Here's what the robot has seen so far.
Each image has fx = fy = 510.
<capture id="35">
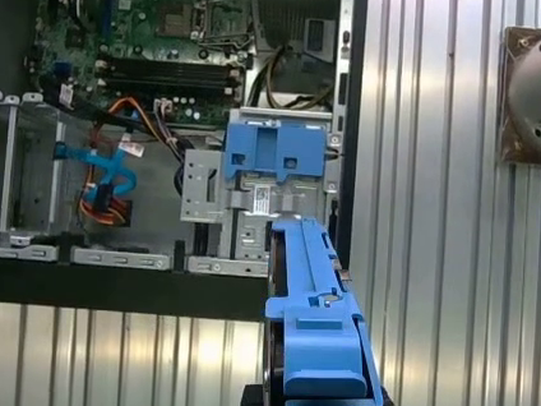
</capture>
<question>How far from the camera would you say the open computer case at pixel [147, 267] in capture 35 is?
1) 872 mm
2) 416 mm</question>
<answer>2</answer>
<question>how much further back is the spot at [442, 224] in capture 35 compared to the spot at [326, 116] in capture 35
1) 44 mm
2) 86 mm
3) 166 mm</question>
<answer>3</answer>
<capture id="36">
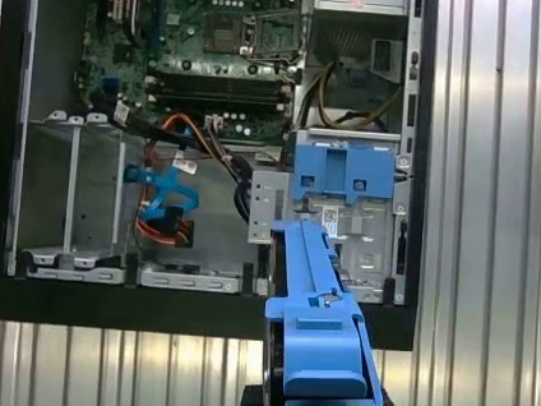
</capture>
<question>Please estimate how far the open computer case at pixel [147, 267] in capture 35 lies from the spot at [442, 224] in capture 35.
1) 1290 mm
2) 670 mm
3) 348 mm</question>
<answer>3</answer>
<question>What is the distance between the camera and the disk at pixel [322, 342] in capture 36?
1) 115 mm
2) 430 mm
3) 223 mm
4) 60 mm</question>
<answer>1</answer>
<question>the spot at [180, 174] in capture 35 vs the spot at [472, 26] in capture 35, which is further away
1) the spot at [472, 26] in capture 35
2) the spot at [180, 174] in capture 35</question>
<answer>1</answer>
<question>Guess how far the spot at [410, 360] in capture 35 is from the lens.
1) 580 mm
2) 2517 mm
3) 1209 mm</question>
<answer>1</answer>
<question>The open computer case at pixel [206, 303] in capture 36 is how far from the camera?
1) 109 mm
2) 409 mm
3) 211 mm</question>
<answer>2</answer>
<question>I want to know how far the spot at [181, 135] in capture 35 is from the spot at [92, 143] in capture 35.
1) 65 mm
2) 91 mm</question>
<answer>2</answer>
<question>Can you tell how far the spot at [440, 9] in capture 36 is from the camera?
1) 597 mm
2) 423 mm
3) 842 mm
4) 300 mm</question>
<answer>1</answer>
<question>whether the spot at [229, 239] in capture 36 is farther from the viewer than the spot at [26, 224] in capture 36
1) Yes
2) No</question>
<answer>1</answer>
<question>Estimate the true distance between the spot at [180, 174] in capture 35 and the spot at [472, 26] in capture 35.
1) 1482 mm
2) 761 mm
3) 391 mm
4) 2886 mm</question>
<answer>3</answer>
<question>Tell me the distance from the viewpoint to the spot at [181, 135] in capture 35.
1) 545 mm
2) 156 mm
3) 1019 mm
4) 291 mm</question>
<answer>1</answer>
